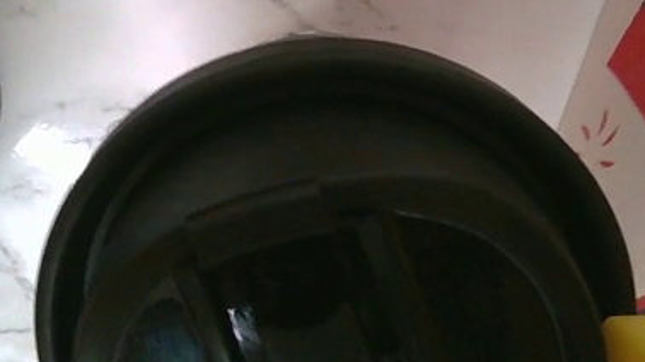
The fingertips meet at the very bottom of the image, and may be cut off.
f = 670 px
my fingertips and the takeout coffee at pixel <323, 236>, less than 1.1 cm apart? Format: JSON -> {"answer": false}
